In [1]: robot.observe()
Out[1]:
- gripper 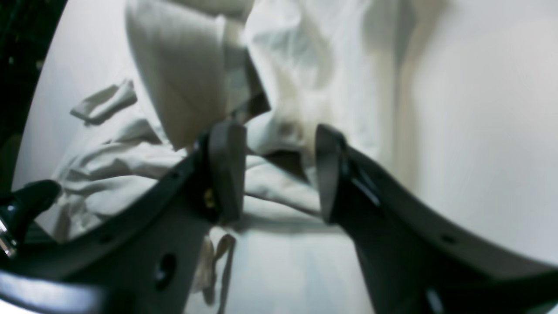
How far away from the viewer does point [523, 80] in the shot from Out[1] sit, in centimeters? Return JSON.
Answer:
{"result_cm": 15.7}
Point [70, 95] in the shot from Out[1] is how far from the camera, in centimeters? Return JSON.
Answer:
{"result_cm": 44.1}
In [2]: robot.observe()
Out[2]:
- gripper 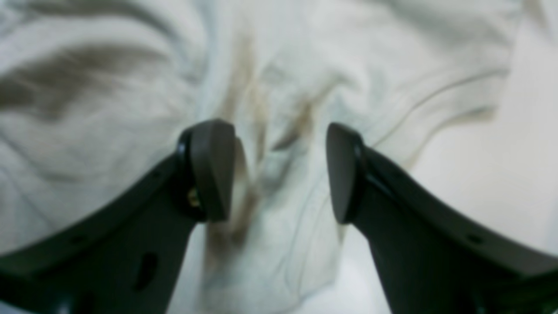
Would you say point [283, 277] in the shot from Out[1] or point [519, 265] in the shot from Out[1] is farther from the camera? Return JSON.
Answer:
{"result": "point [283, 277] in the shot from Out[1]"}
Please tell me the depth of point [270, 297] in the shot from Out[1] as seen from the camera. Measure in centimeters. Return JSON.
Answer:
{"result_cm": 20.5}
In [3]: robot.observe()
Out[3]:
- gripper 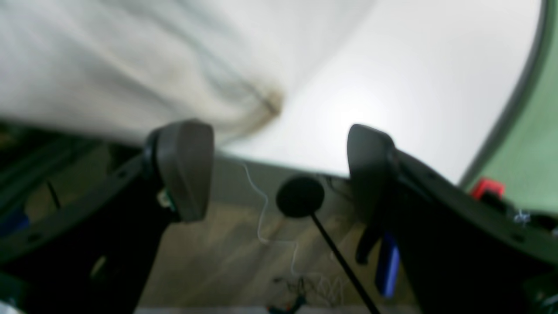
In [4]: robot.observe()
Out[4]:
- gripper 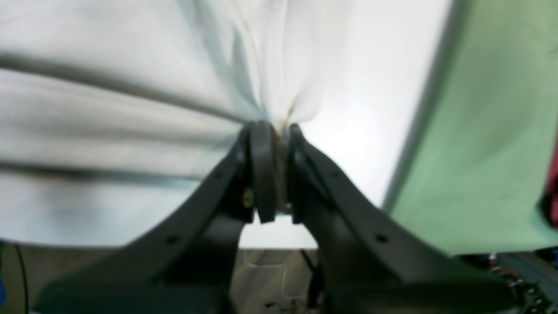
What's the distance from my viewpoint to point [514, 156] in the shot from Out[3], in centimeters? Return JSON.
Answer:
{"result_cm": 20.6}
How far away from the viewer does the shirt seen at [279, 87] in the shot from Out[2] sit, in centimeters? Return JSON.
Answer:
{"result_cm": 14.4}
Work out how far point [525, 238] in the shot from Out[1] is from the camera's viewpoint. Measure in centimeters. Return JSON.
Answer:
{"result_cm": 14.3}
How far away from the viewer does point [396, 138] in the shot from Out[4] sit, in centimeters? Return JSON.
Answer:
{"result_cm": 19.3}
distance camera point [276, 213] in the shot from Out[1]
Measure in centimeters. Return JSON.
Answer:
{"result_cm": 20.6}
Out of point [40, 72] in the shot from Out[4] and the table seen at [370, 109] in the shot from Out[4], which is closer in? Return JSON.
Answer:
{"result": "point [40, 72] in the shot from Out[4]"}
